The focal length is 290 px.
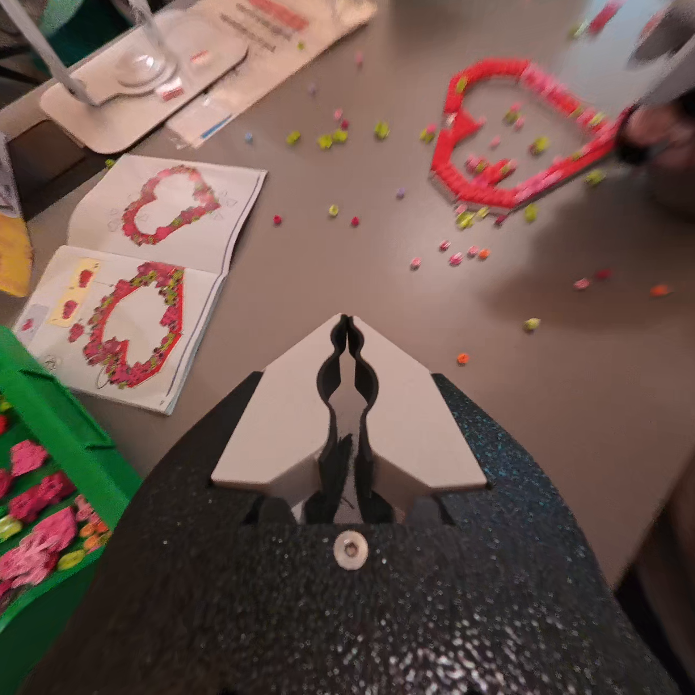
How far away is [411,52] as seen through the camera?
0.342 m

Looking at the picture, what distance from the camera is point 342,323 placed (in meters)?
0.125

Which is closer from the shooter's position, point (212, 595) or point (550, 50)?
point (212, 595)

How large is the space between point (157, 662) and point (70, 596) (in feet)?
0.525

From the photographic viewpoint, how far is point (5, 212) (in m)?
0.279

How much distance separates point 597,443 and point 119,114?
566mm

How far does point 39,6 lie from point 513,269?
3456mm

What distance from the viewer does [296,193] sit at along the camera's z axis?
29.0 cm

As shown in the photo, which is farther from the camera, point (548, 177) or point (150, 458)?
point (548, 177)

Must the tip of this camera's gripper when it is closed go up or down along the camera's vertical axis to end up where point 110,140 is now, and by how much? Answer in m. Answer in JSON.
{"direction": "up", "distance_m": 0.214}

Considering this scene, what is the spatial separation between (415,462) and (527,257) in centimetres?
25.3

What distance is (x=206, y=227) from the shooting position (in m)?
0.273

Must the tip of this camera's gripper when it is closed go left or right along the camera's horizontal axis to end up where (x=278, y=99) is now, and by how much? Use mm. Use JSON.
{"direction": "left", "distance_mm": 79}

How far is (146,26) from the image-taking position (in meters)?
0.365

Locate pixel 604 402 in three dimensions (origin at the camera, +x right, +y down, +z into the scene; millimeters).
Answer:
(187, 40, 212)

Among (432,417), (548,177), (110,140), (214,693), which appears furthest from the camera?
(110,140)

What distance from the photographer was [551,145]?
28.6 cm

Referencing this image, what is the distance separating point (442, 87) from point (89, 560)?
481 millimetres

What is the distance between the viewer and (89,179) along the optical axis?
1.028 feet

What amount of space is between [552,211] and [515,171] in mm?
54

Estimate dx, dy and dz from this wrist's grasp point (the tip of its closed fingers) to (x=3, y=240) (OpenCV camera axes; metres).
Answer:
(-0.309, -0.081, 0.109)

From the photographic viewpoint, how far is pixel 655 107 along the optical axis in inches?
8.09

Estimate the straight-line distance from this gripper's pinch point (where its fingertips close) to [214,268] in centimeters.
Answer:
17.5

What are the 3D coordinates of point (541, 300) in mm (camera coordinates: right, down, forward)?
(159, -38, 238)

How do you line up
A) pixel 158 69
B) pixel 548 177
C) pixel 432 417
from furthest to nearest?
pixel 158 69 → pixel 548 177 → pixel 432 417

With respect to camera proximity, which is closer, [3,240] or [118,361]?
[118,361]

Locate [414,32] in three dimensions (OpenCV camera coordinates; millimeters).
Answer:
(81, -382, 353)
